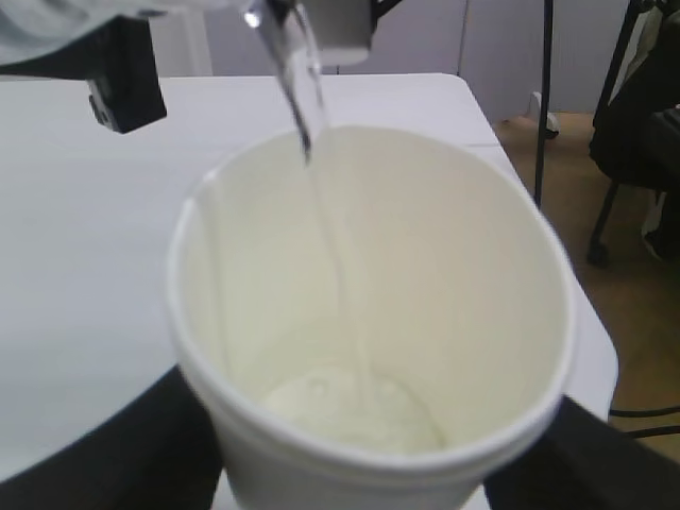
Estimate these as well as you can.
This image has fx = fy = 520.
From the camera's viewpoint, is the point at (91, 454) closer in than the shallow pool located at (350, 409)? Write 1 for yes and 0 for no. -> 1
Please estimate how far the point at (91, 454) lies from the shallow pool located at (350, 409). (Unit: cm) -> I'd say 7.9 cm.
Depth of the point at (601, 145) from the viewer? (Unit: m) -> I'd estimate 1.084 m.
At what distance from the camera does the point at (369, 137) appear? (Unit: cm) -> About 11.1 cm.
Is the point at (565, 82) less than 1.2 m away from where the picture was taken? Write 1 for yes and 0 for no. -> 0
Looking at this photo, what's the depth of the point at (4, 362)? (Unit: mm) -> Its depth is about 246 mm.
